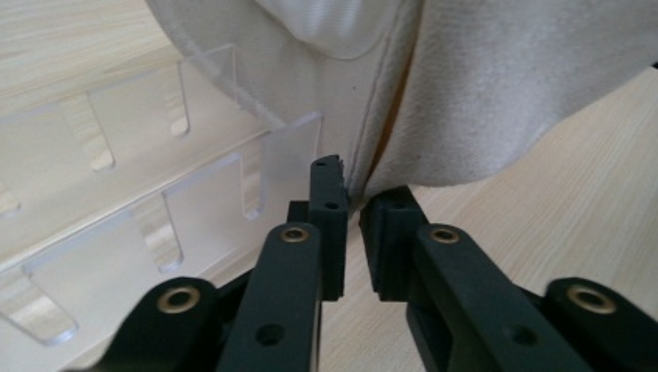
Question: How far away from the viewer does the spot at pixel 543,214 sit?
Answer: about 20.8 cm

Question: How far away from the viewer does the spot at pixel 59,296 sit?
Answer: about 10.3 cm

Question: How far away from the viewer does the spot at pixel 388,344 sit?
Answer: about 15.2 cm

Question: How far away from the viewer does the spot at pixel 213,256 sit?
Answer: about 15.1 cm

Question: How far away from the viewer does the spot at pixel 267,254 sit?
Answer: about 6.9 cm

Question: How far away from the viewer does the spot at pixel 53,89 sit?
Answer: about 22.9 cm

